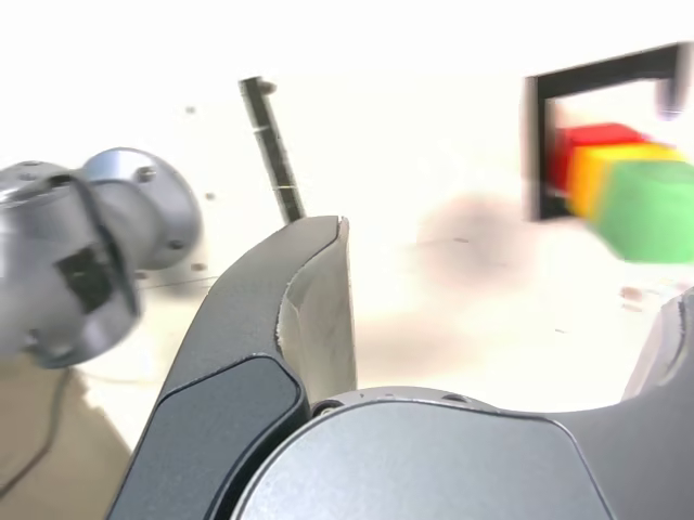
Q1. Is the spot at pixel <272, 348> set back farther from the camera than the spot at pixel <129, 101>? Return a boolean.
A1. False

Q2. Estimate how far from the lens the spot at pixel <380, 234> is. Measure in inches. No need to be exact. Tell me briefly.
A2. 13 inches.

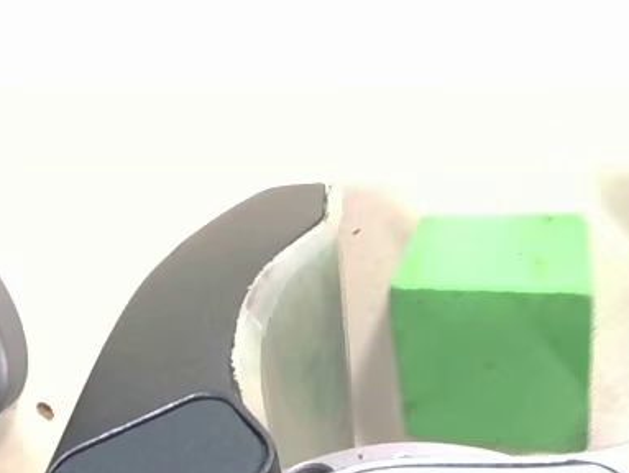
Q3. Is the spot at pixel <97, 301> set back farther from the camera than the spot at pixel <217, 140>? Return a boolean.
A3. True

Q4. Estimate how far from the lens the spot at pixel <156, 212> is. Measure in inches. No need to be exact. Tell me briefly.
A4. 8 inches.

